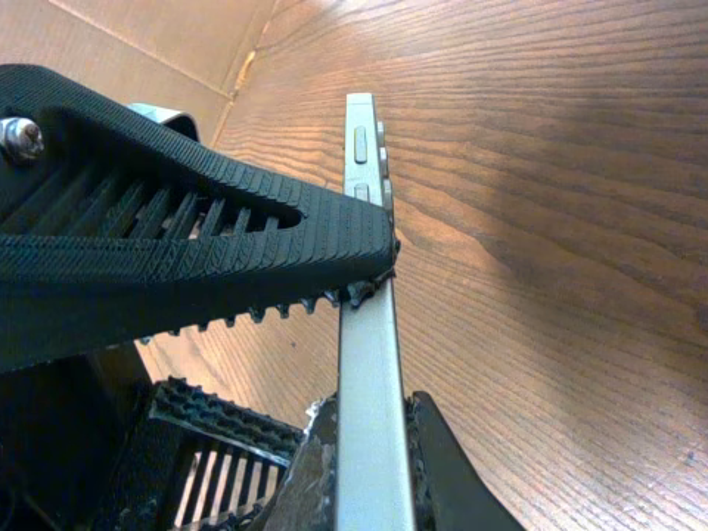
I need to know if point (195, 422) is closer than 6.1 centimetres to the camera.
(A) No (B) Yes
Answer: (A) No
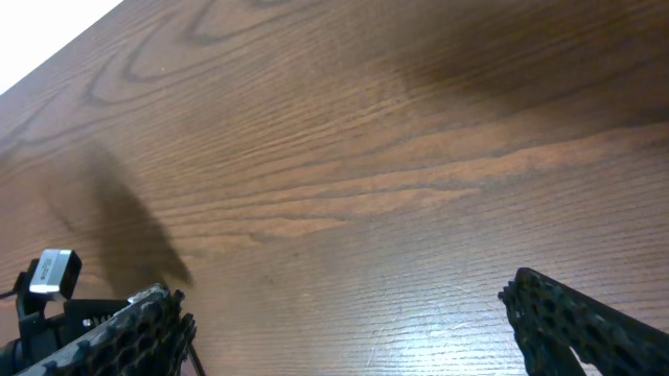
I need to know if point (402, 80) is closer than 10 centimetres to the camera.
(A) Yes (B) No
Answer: (B) No
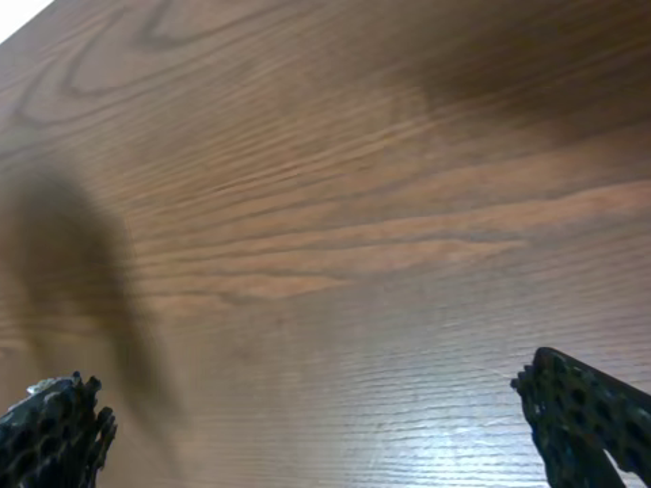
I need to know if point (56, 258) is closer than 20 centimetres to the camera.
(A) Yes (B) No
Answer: (B) No
